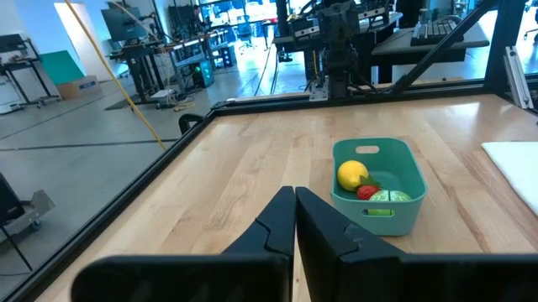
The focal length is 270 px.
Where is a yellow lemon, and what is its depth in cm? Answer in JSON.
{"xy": [351, 170], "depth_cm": 37.0}
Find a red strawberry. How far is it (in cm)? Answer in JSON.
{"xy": [366, 190], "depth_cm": 34.4}
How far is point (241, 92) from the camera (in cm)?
360.7
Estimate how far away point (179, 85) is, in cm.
405.8
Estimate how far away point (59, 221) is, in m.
1.82
